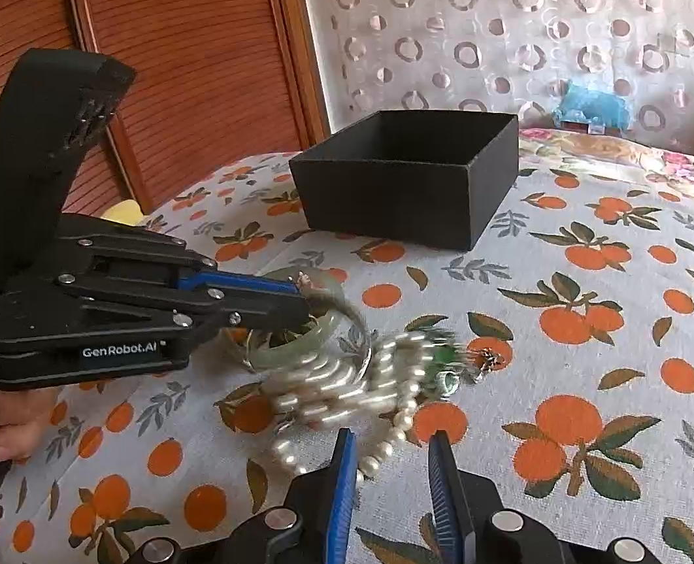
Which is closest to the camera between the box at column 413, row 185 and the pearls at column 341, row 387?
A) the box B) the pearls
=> B) the pearls
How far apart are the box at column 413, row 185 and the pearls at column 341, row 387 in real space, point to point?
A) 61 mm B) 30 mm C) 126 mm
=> C) 126 mm
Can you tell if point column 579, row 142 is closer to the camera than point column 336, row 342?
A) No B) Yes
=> A) No
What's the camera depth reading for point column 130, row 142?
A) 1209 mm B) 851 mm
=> B) 851 mm
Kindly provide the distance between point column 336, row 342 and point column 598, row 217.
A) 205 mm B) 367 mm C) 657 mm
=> A) 205 mm
